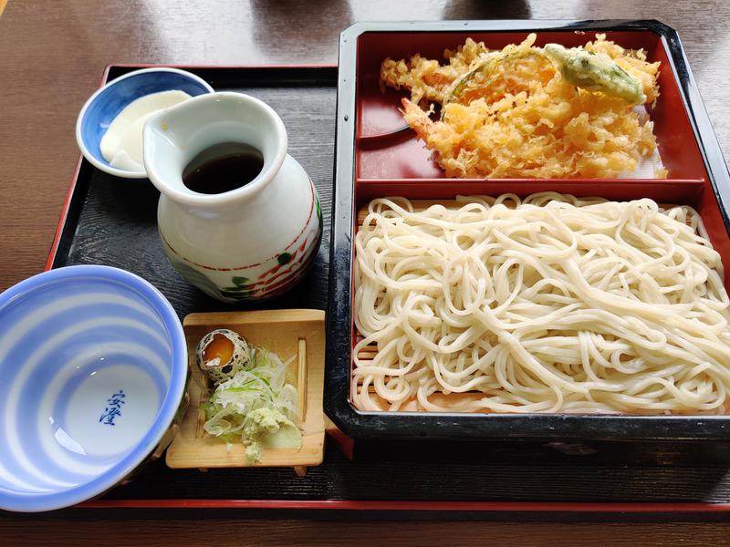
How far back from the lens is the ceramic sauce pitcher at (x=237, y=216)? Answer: 363 millimeters.
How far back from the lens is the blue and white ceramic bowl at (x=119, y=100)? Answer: 509 millimeters.
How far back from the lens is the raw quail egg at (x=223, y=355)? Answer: 394 millimeters.
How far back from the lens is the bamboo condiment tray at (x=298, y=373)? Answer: 402 millimeters.
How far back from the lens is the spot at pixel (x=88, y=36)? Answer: 599 millimeters.
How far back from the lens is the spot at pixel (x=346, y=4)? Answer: 611 millimeters.
